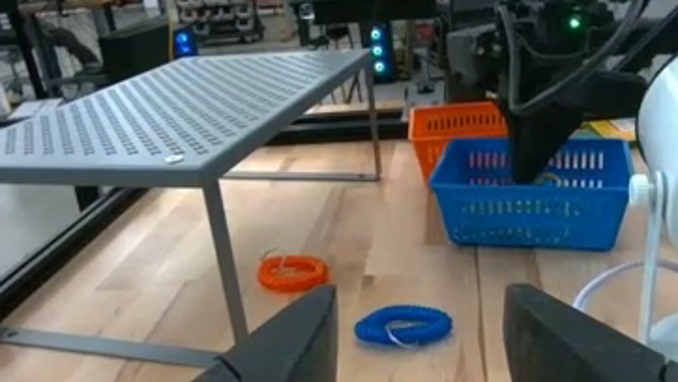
The camera is separated from the spot at (551, 176) by 53.6cm.
The camera is separated from the spot at (444, 352) by 36.7cm.
The camera is separated from the spot at (208, 190) by 33.6cm.
The camera is separated from the spot at (188, 308) by 45.5cm.
The camera is separated from the spot at (197, 293) by 47.3cm.
The camera is separated from the spot at (92, 160) by 36.2cm.
Measured from the camera, the spot at (156, 220) is 60.6cm away.
